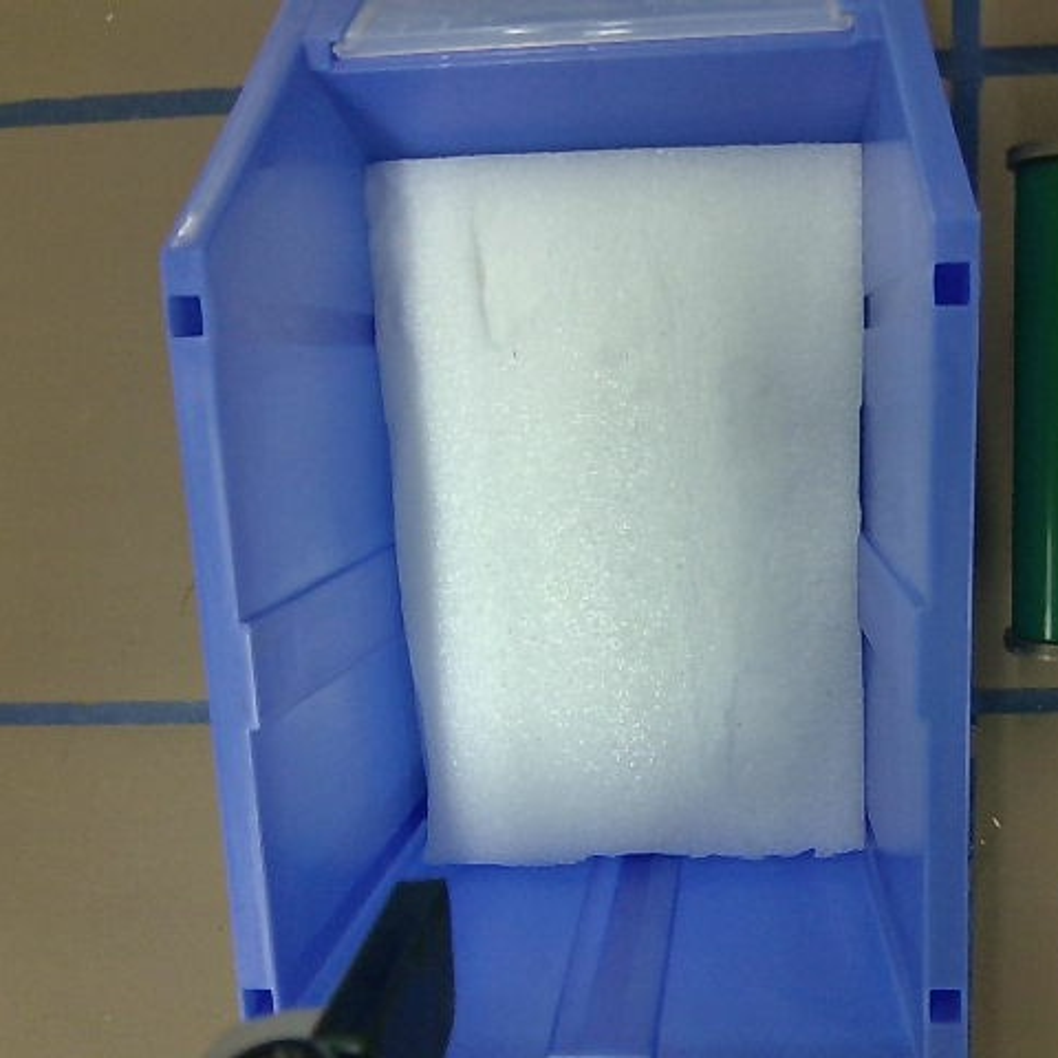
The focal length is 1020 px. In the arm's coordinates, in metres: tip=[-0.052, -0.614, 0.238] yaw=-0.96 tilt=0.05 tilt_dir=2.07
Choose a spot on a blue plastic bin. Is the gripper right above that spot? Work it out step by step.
Blue plastic bin: at (640, 953)
Spot straight below the gripper: (739, 628)
Offset right in the image ≈ -0.034 m
Offset up in the image ≈ -0.098 m
Image right, in the arm's axes = (cos(yaw), sin(yaw)) = (cos(-0.96), sin(-0.96)) = (0.574, -0.819)
Image up, in the arm's axes = (-sin(yaw), cos(yaw)) = (0.819, 0.574)
Move = offset right × image right + offset up × image up = -0.034 × (0.574, -0.819) + (-0.098) × (0.819, 0.574) = (-0.100, -0.028) m
Target = tip + move = (-0.052, -0.614) + (-0.100, -0.028) = (-0.152, -0.642) m
Length of the move = √((-0.100)² + (-0.028)²) = 0.104 m
Lined up (within 0.02 m)? 0.104 ≥ 0.02, so no
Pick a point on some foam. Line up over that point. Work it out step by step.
Foam: at (620, 331)
Spot straight below the gripper: (739, 628)
Offset right in the image ≈ -0.041 m
Offset up in the image ≈ 0.107 m
Image right, in the arm's axes = (cos(yaw), sin(yaw)) = (cos(-0.96), sin(-0.96)) = (0.574, -0.819)
Image up, in the arm's axes = (-sin(yaw), cos(yaw)) = (0.819, 0.574)
Move = offset right × image right + offset up × image up = -0.041 × (0.574, -0.819) + 0.107 × (0.819, 0.574) = (0.064, 0.095) m
Target = tip + move = (-0.052, -0.614) + (0.064, 0.095) = (0.012, -0.519) m
Length of the move = √(0.064² + 0.095²) = 0.115 m
Lined up already (within 0.02 m)? 0.115 ≥ 0.02, so no
